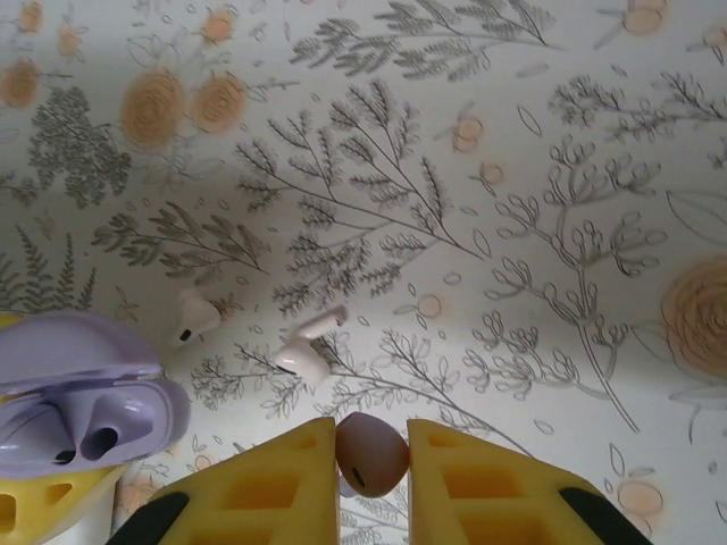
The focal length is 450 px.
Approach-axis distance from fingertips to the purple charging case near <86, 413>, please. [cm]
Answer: 1.8 cm
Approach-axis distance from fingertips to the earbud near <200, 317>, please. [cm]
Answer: 9.9 cm
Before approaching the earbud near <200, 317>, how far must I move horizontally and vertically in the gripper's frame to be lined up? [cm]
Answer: left by 7.4 cm / down by 2.9 cm
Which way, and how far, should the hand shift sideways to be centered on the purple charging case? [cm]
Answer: left by 7.3 cm
